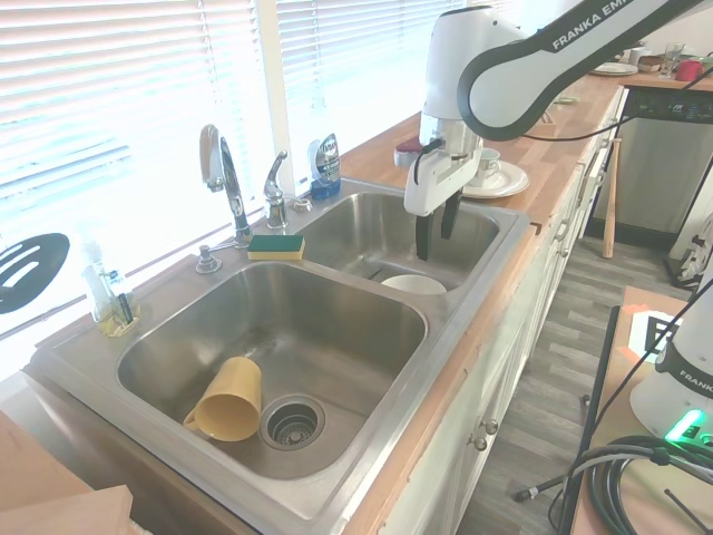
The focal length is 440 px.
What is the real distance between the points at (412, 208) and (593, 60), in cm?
27.2
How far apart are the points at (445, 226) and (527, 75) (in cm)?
33.8
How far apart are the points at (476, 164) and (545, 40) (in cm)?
29.7
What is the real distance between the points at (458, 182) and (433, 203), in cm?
8.6
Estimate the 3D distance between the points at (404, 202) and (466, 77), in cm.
18.5
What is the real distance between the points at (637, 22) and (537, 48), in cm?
8.7
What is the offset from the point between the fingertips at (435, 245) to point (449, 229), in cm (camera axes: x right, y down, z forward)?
2.8, -3.0, 1.7
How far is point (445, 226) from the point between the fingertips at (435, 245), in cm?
4.5
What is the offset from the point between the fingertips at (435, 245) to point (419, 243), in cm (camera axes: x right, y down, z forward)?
-3.3, -0.1, -4.6
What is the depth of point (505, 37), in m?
0.55
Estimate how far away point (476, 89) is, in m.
0.48
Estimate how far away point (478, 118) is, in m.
0.50
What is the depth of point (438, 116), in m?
0.60
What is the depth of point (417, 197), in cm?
61.3
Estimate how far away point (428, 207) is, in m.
0.62
